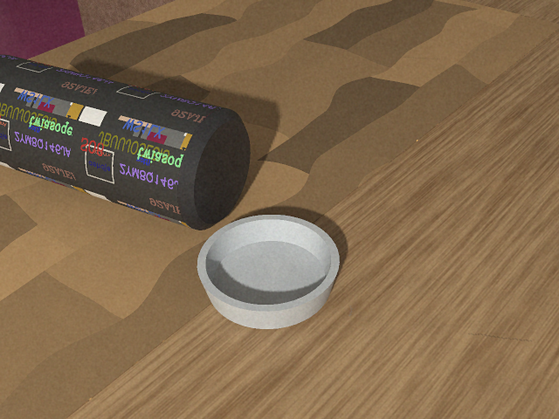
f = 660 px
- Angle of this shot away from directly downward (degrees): 52
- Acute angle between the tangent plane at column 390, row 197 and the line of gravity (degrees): 90
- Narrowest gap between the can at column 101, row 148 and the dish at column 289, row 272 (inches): 0.3
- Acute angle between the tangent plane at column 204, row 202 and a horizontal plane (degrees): 90
